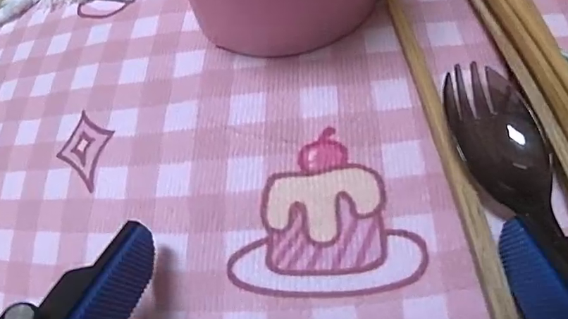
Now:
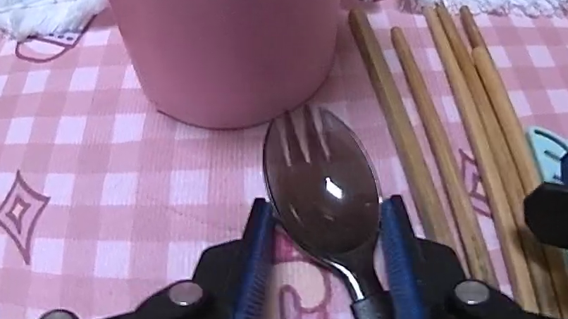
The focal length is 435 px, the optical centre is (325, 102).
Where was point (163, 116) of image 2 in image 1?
[221, 50]
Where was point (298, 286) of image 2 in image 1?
[354, 192]
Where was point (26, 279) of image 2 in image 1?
[89, 207]
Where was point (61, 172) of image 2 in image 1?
[125, 108]
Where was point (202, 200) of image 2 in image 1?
[260, 118]
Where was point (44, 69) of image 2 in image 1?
[106, 23]
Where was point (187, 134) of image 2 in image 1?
[245, 64]
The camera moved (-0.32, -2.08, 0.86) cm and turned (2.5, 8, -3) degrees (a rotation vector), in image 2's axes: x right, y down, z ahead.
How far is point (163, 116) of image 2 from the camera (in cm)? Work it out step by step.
Match in image 1: (221, 50)
Lens distortion: too large to triangulate
Estimated depth ≈ 14.8 cm
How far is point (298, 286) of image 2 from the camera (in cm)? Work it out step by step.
Match in image 1: (354, 192)
Lens distortion: too large to triangulate
Estimated depth ≈ 11.6 cm
